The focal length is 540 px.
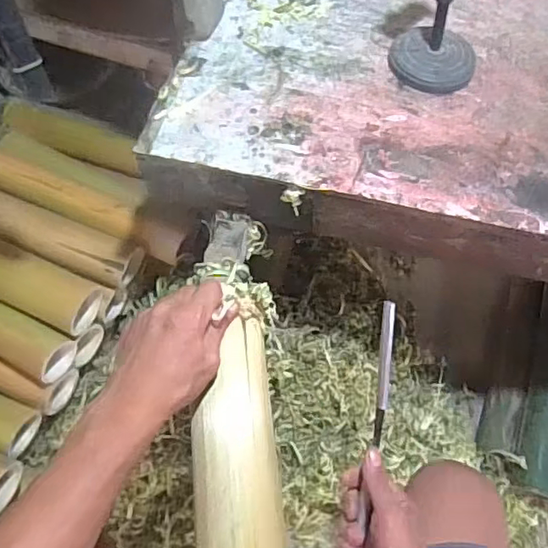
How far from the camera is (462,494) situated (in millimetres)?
587

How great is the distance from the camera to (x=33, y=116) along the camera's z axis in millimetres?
1081

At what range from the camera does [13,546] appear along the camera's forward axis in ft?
1.196

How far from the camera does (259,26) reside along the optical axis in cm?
69.3

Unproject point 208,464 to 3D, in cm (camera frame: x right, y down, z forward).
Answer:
(-5.2, 15.4, 46.8)

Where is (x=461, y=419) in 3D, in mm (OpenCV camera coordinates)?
(331, 252, 955)

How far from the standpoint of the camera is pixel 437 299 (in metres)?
1.121

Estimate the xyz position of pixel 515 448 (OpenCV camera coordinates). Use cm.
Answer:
(40.2, 28.6, 89.9)

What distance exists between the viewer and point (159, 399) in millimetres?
435

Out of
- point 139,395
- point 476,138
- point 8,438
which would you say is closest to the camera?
point 139,395

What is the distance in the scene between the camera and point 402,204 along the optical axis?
1.876ft

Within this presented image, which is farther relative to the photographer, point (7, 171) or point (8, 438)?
point (7, 171)

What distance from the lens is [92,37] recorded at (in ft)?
3.193

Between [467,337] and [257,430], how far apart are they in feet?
2.322

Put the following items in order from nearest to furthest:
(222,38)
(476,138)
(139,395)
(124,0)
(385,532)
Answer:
1. (139,395)
2. (385,532)
3. (476,138)
4. (222,38)
5. (124,0)

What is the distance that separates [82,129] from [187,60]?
51.1cm

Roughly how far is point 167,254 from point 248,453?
492 millimetres

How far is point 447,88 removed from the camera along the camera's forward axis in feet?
2.092

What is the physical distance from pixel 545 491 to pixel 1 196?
977 millimetres

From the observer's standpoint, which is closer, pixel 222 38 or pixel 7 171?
pixel 222 38

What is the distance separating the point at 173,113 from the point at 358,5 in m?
0.309

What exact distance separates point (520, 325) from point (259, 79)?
683 millimetres

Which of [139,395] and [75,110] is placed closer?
[139,395]
